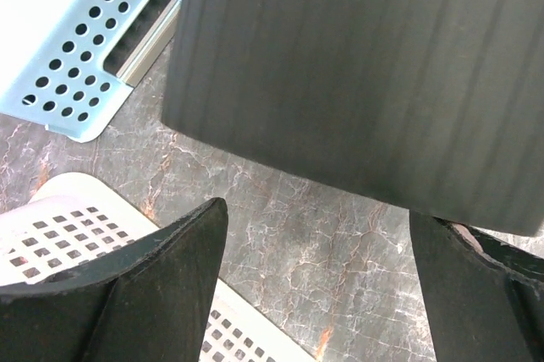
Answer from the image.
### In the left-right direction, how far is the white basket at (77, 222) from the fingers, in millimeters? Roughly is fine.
Left: 173 millimeters.

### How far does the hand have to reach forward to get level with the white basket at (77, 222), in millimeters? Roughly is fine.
52 millimeters.

